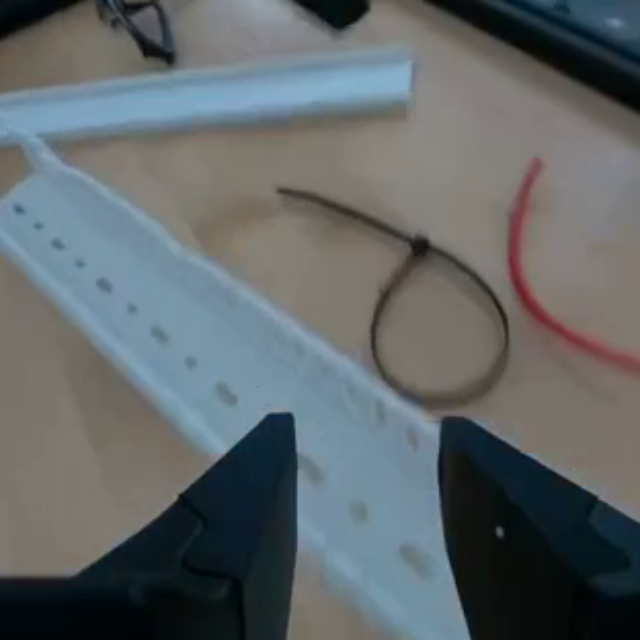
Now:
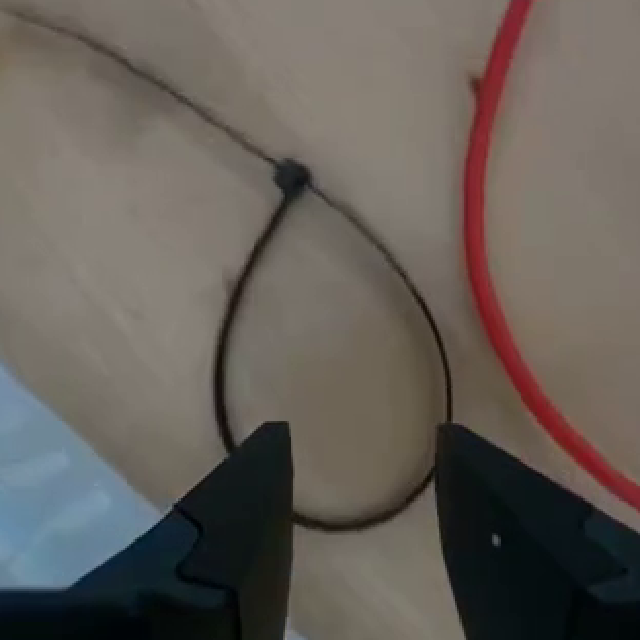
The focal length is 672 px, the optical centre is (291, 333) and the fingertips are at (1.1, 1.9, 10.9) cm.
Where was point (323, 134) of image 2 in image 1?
[435, 230]
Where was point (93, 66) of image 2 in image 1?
[314, 214]
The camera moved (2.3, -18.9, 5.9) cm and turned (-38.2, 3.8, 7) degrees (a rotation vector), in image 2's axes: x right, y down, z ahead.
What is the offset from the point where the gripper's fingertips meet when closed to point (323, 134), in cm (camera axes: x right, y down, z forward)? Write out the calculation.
Same point in image 1: (435, 230)
Lens distortion: small
With the camera's turn undone = (435, 230) rotated by (38.2, -3.8, -7) degrees = (386, -404)
Parallax in y = -404 - 134 = -538 px
Pixels from centre = -404 - 333 = -737 px
Depth = (focal length * move down - pixels from centre * move ahead) / parallax = (672 * (-18.9) - (-737) * 5.9) / (-538) = (-12700.8 - (-4348.3)) / (-538) = -8352.5 / (-538) = 15.5 cm
Right of the camera = (x - centre x) * depth / focal length = (323 - 291) * 15.5 / 672 = 0.7 cm
Down from the camera = (y - centre y) * depth / focal length = (134 - 333) * 15.5 / 672 = -4.6 cm
From the fingertips = (right, down, depth) - fingertips = (0.7, -4.6, 15.5) - (1.1, 1.9, 10.9) = (-0.4, -6.5, 4.6) cm
Between the fingers? no
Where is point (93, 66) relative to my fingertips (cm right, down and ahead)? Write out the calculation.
Same point in image 1: (314, 214)
Lens distortion: small
With the camera's turn undone = (314, 214) rotated by (38.2, -3.8, -7) degrees = (209, -419)
Parallax in y = -419 - 66 = -485 px
Pixels from centre = -419 - 333 = -752 px
Depth = (focal length * move down - pixels from centre * move ahead) / parallax = (672 * (-18.9) - (-752) * 5.9) / (-485) = (-12700.8 - (-4436.8)) / (-485) = -8264 / (-485) = 17.0 cm
Right of the camera = (x - centre x) * depth / focal length = (93 - 291) * 17.0 / 672 = -5.0 cm
Down from the camera = (y - centre y) * depth / focal length = (66 - 333) * 17.0 / 672 = -6.8 cm
From the fingertips = (right, down, depth) - fingertips = (-5.0, -6.8, 17.0) - (1.1, 1.9, 10.9) = (-6.1, -8.7, 6.1) cm
Between the fingers? no
